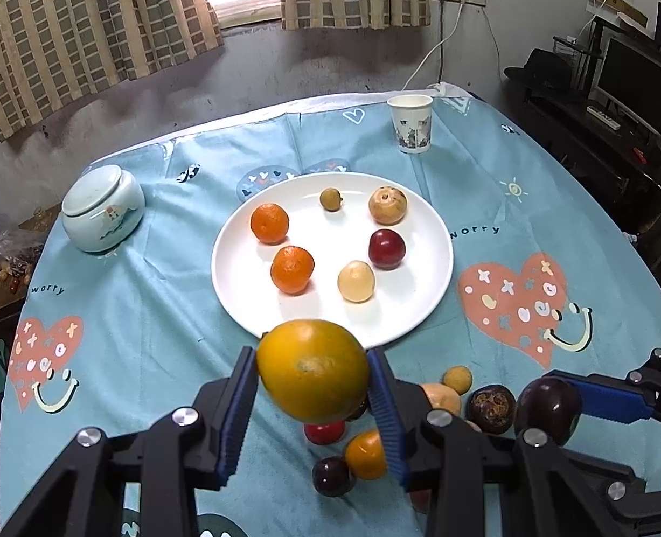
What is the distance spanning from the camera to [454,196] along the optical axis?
42.2cm

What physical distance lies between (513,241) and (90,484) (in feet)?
1.413

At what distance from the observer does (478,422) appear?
23.2cm

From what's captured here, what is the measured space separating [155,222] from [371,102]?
458mm

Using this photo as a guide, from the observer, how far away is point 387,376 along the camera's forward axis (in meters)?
0.100

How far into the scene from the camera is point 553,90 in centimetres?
86.0

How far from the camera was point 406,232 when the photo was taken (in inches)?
14.98

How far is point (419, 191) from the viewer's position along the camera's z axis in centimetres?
43.0

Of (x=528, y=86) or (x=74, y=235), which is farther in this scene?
(x=528, y=86)

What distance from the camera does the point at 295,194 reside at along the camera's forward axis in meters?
0.415

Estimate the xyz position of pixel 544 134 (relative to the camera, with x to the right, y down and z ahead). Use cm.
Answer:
(84.9, -52.2, 102.6)

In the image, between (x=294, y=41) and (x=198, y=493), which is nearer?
(x=198, y=493)

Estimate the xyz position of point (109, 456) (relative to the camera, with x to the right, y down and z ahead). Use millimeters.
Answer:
(-53, 46, 58)

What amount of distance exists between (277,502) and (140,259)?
0.328 metres

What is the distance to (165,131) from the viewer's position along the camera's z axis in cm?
98.5

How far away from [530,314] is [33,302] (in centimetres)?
64.0

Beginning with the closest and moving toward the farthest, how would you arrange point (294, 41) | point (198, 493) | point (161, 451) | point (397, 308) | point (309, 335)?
point (161, 451)
point (309, 335)
point (198, 493)
point (397, 308)
point (294, 41)

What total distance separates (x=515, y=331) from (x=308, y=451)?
0.230 m

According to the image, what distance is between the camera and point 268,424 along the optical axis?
25.3 cm

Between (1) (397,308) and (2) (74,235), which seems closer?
(1) (397,308)

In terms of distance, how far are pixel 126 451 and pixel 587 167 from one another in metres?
1.252

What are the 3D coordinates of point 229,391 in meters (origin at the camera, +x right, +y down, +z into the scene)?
(-0.029, 0.036, 0.088)

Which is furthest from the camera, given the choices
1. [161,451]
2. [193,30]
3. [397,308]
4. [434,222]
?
[193,30]
